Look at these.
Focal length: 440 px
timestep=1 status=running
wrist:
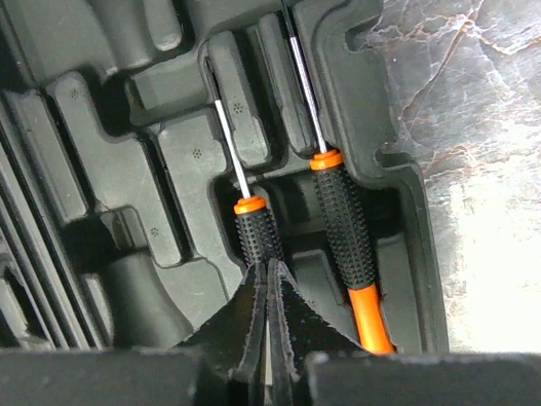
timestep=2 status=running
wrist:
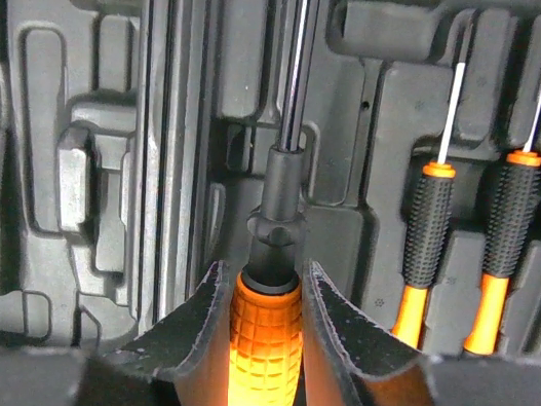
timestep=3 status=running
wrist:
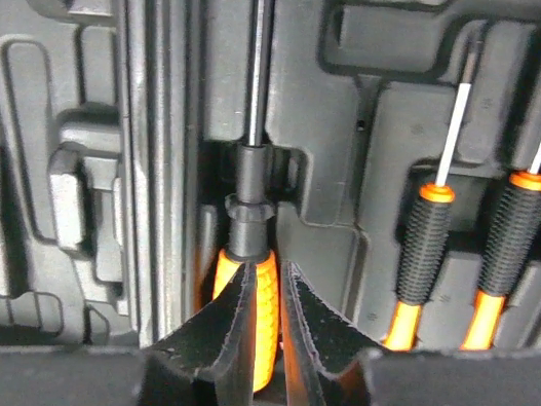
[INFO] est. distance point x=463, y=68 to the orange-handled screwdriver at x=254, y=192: 0.077 meters.
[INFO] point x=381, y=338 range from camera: 0.172 meters.
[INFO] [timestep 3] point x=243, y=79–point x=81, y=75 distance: 0.064 meters.
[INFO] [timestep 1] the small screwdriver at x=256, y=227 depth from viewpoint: 0.150 meters.
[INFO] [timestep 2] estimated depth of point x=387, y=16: 0.161 meters.
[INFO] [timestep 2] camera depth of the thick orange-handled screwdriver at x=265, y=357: 0.127 meters.
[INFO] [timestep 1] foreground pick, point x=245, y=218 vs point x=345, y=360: Point x=345, y=360.
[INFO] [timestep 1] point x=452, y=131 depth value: 0.147 meters.
